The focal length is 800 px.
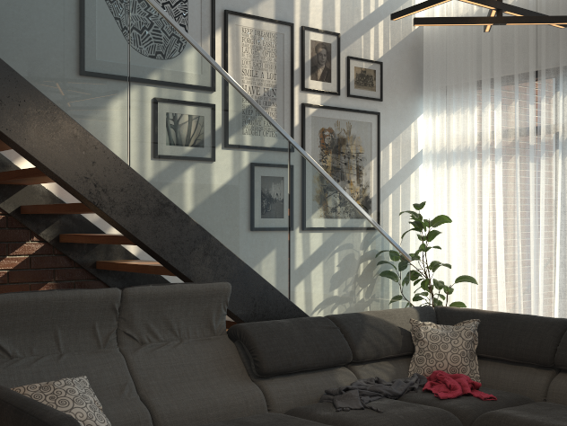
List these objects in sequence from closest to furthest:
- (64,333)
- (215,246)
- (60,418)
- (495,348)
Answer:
(60,418), (64,333), (215,246), (495,348)

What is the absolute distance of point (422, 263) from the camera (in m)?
7.13

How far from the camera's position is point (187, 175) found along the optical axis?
414 cm

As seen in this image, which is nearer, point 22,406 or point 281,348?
point 22,406

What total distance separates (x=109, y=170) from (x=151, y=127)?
346 mm

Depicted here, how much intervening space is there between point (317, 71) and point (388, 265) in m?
1.91

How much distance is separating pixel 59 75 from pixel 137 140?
503 millimetres

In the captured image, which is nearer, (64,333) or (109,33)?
(64,333)

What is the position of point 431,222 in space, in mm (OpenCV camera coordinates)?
(1202, 78, 6579)

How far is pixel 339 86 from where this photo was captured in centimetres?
646

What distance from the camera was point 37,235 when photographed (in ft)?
15.7

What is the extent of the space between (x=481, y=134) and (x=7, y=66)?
4313 mm

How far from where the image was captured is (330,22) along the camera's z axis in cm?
643

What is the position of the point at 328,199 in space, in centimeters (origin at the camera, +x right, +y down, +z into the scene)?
(27, -8, 480)

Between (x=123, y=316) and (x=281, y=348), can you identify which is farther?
(x=281, y=348)

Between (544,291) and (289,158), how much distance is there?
265 centimetres

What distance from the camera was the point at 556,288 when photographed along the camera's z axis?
19.8ft

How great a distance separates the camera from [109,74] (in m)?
3.85

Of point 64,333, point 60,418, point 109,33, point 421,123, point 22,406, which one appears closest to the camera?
point 60,418

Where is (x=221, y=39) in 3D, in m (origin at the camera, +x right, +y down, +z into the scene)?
(-0.45, -1.25, 5.72)

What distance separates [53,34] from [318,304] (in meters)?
2.16

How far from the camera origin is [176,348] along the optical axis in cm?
383

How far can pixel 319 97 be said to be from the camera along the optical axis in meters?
6.34
